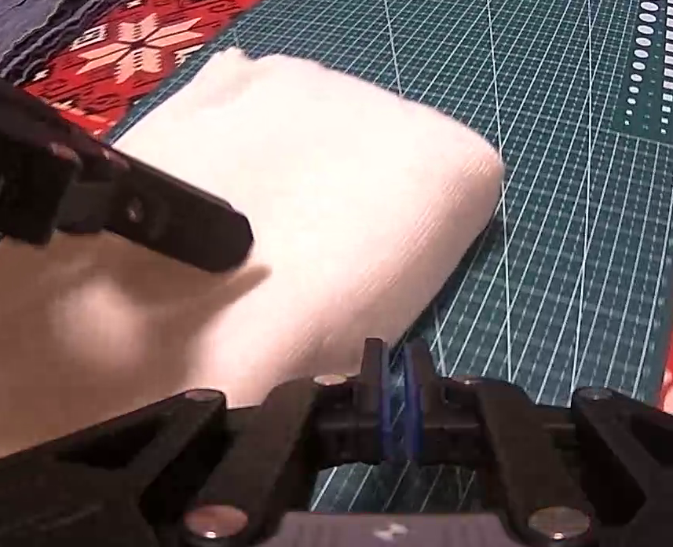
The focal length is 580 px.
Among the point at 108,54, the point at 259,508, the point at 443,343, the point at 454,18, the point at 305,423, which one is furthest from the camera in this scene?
the point at 108,54

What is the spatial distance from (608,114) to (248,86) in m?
0.173

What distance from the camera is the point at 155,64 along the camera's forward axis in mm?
362

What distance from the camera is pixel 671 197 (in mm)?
219

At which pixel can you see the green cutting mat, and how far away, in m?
[537, 135], 0.256 m

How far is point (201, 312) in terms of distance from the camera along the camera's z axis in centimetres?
16.9

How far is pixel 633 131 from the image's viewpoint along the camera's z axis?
247mm

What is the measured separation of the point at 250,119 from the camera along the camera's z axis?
0.702 ft

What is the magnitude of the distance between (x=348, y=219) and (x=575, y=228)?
10.0cm

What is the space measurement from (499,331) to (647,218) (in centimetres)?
8.3

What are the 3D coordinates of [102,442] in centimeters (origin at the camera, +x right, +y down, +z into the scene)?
(-3.3, 2.4, 7.6)

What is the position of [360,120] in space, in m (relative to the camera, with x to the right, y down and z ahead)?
(0.008, -0.054, 0.201)

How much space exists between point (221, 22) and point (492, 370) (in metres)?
0.315

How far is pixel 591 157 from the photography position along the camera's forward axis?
0.242 meters

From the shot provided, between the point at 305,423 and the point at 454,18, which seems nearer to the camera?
the point at 305,423

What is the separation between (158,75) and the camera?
0.352 metres

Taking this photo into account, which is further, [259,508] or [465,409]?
[465,409]

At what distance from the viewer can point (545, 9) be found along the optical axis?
0.328m
